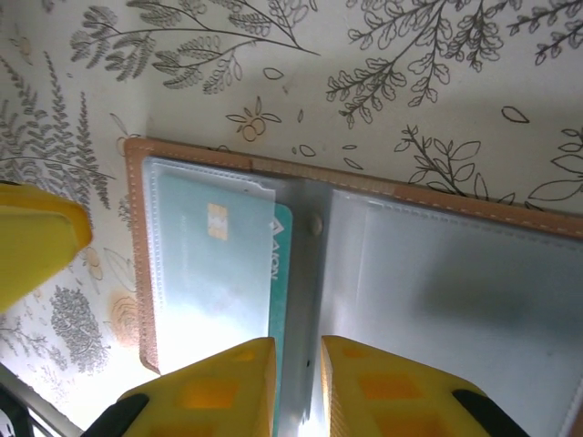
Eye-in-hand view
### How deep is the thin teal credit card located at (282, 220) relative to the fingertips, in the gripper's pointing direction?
2.0 centimetres

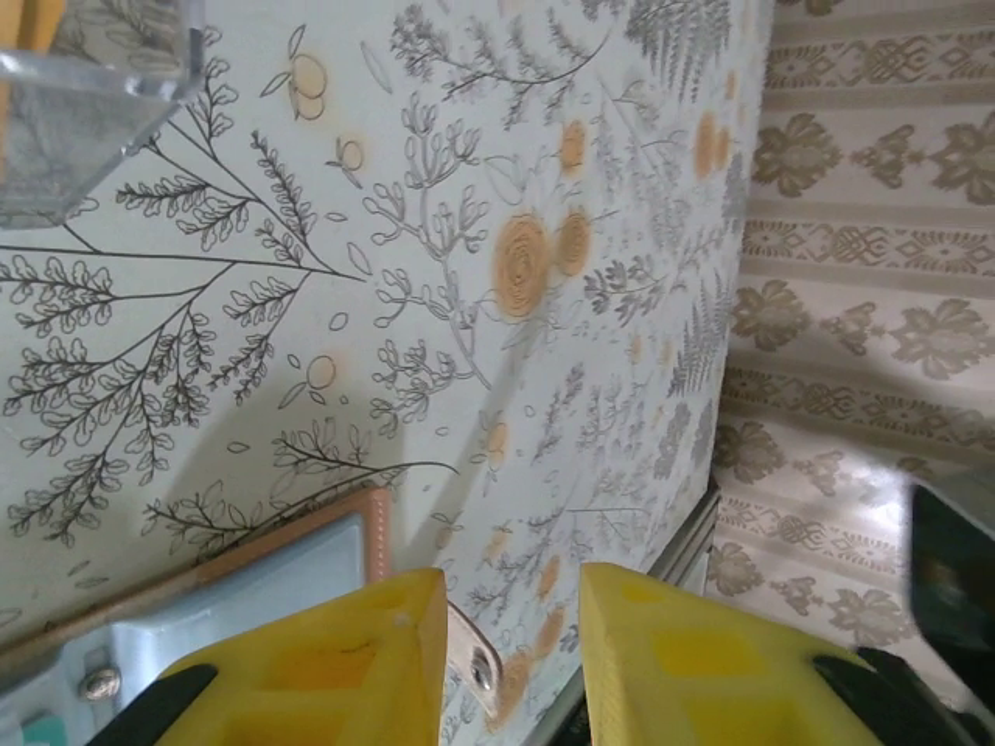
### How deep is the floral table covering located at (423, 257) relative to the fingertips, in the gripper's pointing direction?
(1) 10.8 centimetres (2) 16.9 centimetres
(1)

